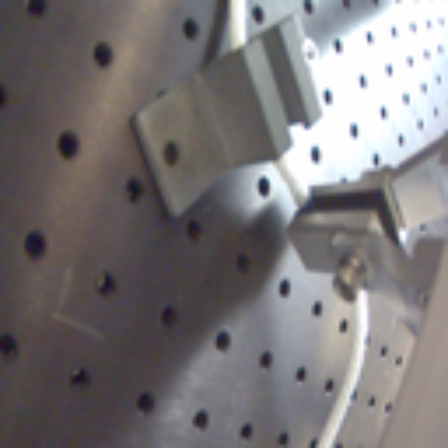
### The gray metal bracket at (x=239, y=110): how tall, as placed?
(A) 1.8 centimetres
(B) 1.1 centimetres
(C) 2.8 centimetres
(C)

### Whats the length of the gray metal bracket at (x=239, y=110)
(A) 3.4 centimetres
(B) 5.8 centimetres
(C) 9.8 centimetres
(B)

